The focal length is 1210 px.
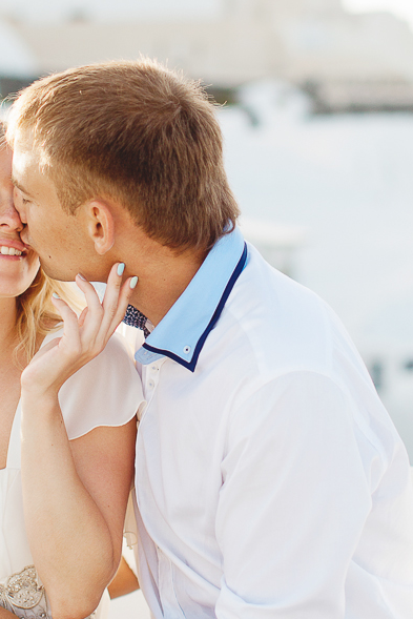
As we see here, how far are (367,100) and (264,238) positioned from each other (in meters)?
9.52

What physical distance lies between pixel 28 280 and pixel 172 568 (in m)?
0.53

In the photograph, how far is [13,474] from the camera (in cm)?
182

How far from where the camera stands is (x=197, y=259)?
1.67m

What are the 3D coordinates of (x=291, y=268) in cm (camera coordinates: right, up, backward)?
(159, 78, -2271)

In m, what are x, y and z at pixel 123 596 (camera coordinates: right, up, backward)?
(-0.16, -0.56, -2.43)

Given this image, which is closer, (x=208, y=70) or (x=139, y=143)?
(x=139, y=143)

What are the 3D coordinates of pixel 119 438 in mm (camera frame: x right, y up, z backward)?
(-129, -188, -1800)

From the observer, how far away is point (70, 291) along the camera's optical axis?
1981 millimetres

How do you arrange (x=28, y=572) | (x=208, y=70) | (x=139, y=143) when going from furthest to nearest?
(x=208, y=70) → (x=28, y=572) → (x=139, y=143)

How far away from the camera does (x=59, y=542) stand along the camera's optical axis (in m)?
1.71

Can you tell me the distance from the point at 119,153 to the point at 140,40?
27.8 m

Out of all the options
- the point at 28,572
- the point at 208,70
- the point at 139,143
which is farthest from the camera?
the point at 208,70

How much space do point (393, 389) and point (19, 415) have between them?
64.3 ft

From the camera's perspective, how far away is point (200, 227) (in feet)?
5.35

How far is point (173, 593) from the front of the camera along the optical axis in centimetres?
176

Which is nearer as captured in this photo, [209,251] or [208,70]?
[209,251]

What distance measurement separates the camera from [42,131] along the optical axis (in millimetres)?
1589

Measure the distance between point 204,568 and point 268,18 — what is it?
3309 cm

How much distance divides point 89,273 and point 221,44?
2867 cm

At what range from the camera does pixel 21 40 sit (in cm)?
2713

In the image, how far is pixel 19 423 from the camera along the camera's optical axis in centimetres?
184
